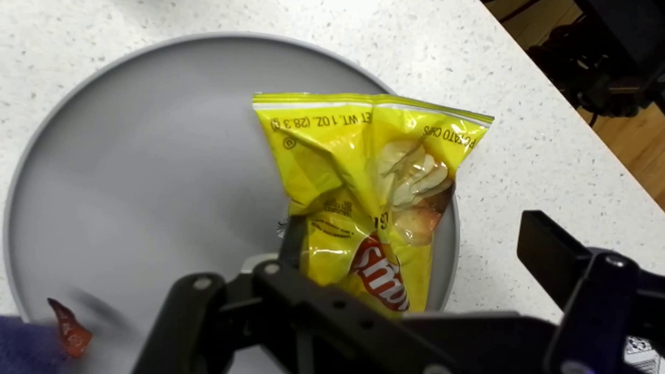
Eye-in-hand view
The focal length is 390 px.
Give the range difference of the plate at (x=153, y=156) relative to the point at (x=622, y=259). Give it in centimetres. Approx. 12 centimetres
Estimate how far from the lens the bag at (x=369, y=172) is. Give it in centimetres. Approx. 20 centimetres
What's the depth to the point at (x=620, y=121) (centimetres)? Approx. 122 centimetres
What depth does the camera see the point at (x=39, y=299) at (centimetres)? Approx. 24 centimetres
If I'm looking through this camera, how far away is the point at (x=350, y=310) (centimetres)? Approx. 9 centimetres
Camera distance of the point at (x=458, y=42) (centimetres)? Approx. 23 centimetres
